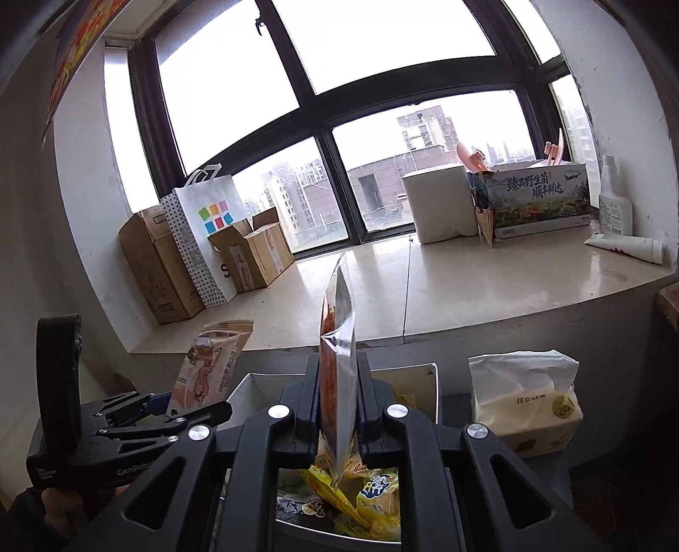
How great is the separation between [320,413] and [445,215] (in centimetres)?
62.1

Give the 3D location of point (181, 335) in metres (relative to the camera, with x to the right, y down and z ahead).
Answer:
(-0.436, 0.119, 0.646)

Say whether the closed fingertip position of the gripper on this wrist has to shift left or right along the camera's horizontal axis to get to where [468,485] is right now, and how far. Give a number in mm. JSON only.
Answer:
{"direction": "right", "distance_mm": 34}

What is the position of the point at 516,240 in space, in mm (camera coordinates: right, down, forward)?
(408, -120, 473)

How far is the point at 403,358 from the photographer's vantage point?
1.152 feet

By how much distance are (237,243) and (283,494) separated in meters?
0.667

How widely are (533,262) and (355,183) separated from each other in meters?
0.617

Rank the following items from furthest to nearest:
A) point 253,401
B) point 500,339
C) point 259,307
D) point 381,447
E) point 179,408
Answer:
point 259,307 > point 253,401 > point 500,339 > point 179,408 > point 381,447

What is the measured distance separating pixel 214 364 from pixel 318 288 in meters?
0.418

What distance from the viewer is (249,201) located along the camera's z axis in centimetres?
94.2

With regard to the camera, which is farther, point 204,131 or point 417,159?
point 204,131

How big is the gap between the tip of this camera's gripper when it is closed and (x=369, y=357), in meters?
0.250

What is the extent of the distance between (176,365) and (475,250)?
0.771 metres

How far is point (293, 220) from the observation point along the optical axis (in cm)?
94.0

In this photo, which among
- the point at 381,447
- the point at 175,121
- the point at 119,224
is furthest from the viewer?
the point at 175,121

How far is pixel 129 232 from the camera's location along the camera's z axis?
0.667 meters

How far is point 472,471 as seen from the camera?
0.158 ft

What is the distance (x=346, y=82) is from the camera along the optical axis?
0.641 meters

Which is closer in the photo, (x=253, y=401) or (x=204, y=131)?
(x=253, y=401)

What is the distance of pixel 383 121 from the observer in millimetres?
692

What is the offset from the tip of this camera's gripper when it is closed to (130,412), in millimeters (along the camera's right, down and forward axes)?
(-177, 65, 27)

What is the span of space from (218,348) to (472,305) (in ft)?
1.080

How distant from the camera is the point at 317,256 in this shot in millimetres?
892

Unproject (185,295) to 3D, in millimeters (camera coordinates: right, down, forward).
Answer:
(-482, 6, 748)

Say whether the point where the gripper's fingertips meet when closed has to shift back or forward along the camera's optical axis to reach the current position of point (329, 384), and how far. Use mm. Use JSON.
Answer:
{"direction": "back", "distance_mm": 45}

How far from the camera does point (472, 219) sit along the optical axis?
564 millimetres
